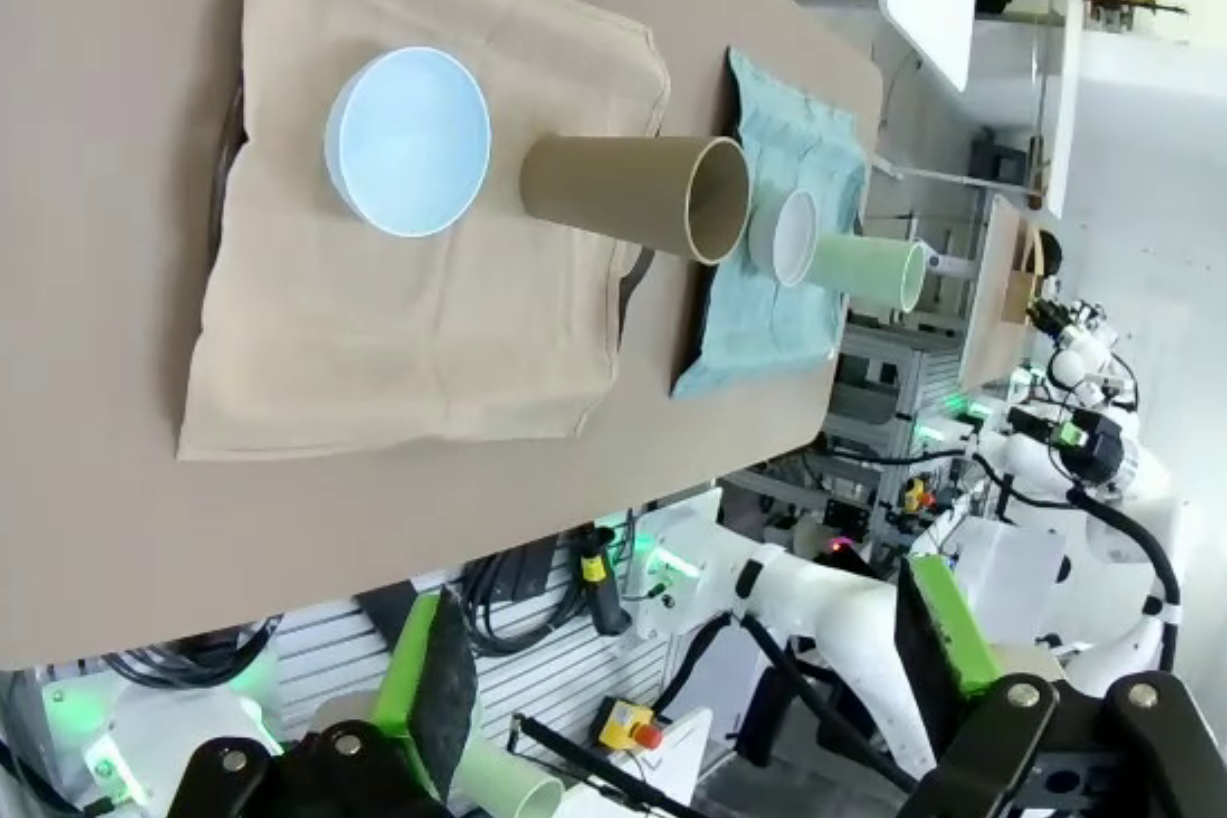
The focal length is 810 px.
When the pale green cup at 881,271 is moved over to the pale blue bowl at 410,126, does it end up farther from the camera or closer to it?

closer

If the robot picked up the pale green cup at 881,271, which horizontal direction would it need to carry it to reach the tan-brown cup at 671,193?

left

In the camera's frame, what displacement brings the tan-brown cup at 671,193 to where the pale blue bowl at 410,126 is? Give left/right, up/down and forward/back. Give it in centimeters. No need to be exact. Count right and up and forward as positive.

(-16, 4, -5)

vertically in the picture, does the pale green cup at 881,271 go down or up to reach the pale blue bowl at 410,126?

up

